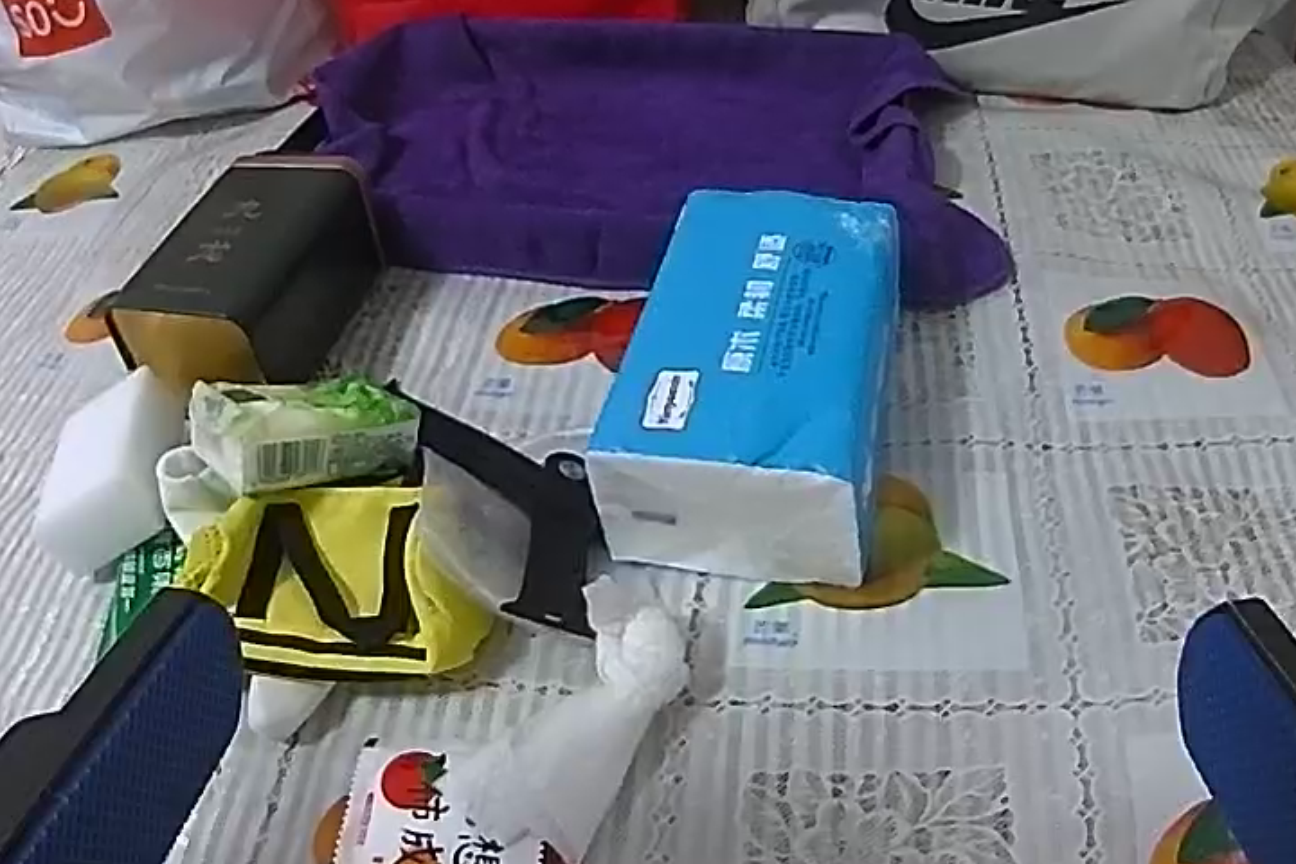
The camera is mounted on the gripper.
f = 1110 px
In reality, the blue tissue pack is nine centimetres wide.
